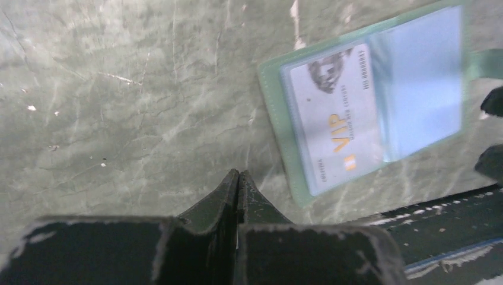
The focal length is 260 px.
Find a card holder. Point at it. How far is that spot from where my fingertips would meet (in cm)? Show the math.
Where the fingertips would meet: pixel (240, 174), depth ≈ 14.9 cm
Card holder: pixel (365, 91), depth ≈ 16.7 cm
Ahead = object depth − fingertip depth = 16.7 − 14.9 = 1.8 cm
Right of the fingertips ≈ 8.1 cm
Down from the fingertips ≈ -5.2 cm
Distance = √(ahead² + right² + down²) = √(1.8² + 8.1² + (-5.2)²) = 9.8 cm
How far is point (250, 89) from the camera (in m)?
0.158
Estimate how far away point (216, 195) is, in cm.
10.2
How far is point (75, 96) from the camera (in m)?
0.135
